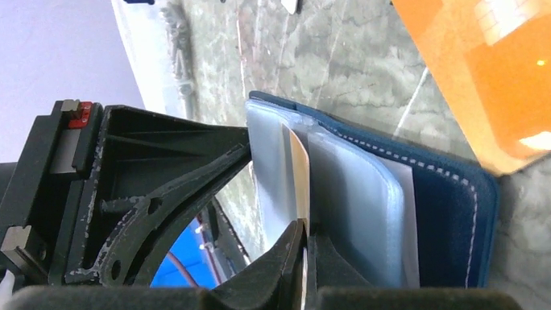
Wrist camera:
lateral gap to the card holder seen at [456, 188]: 3.8 centimetres right
